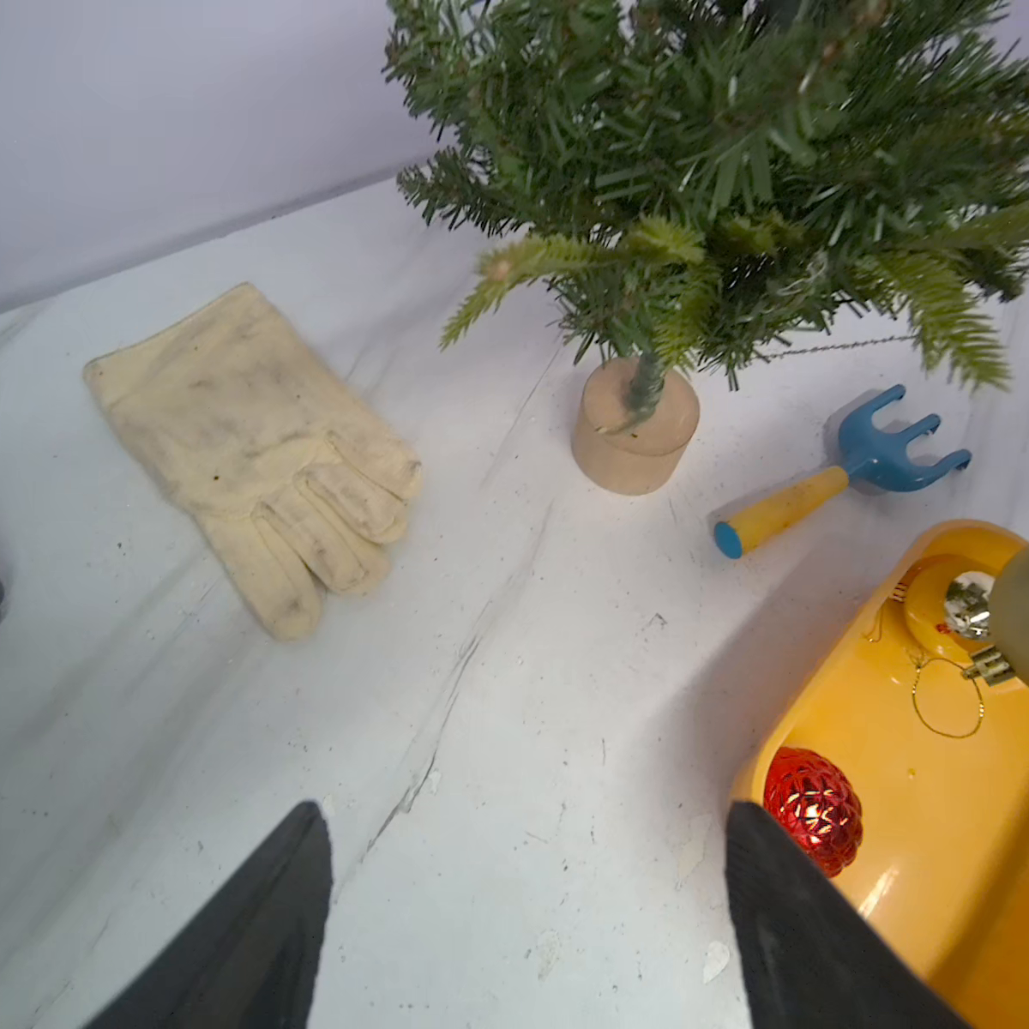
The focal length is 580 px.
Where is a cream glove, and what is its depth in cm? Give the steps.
Position in the image: (255, 437)
Edges: (185, 510), (344, 386)
Apparent size = sqrt((344 - 185)^2 + (510 - 386)^2) = 202 px
True size: about 12.8 cm
Depth = focal length * true size / apparent size = 580 * 12.8 / 202 = 36.8 cm
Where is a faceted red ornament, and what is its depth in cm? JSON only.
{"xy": [809, 798], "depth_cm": 27.8}
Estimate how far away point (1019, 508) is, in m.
0.42
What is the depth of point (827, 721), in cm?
34.4
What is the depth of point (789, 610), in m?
0.37
